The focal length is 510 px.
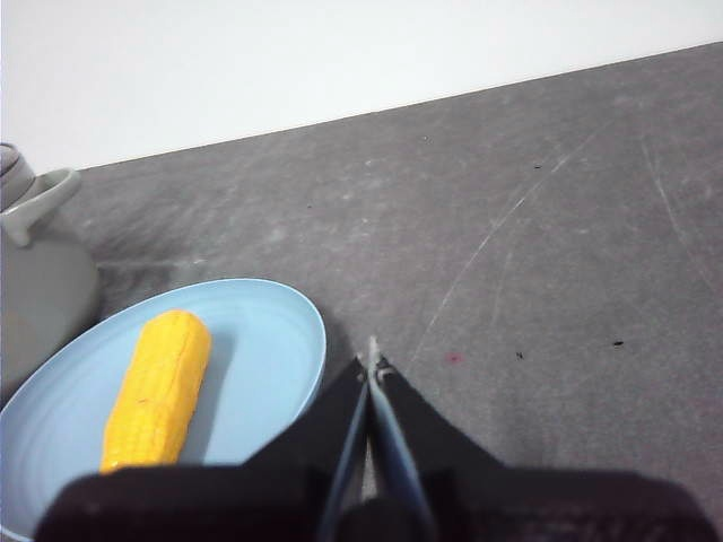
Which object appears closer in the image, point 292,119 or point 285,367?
point 285,367

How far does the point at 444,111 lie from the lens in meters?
0.677

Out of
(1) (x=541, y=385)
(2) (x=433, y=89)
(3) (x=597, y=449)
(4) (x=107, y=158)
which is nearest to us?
(3) (x=597, y=449)

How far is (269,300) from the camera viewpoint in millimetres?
363

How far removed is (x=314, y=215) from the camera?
1.639 ft

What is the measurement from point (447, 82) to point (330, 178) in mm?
272

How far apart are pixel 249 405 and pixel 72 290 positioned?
0.171 metres

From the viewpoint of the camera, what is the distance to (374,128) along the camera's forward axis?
682 mm

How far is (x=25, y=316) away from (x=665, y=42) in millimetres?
767

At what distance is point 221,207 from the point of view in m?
0.568

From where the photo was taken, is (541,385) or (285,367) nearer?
(541,385)

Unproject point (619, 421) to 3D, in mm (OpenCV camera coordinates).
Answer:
(116, 71, 238)

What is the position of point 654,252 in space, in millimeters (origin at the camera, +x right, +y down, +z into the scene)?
(185, -11, 334)

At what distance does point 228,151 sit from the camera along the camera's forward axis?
73.7cm

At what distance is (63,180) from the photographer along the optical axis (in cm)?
33.8

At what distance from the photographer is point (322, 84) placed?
734 millimetres

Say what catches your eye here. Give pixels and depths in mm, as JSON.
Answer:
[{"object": "corn", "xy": [157, 390], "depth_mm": 271}, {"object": "plate", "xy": [267, 374], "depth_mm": 314}]

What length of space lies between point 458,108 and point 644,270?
40.9 cm
